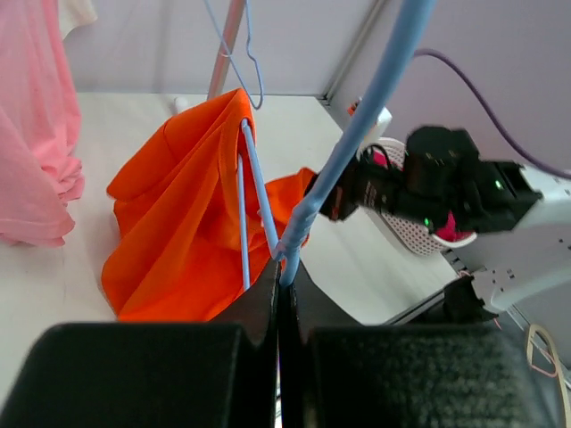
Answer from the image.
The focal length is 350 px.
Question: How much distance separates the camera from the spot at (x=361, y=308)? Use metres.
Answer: 0.685 meters

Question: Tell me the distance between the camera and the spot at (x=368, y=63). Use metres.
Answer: 1.086 meters

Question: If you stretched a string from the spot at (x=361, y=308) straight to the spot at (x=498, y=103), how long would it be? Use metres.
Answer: 0.597 meters

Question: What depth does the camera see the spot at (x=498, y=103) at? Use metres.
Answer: 0.830 meters

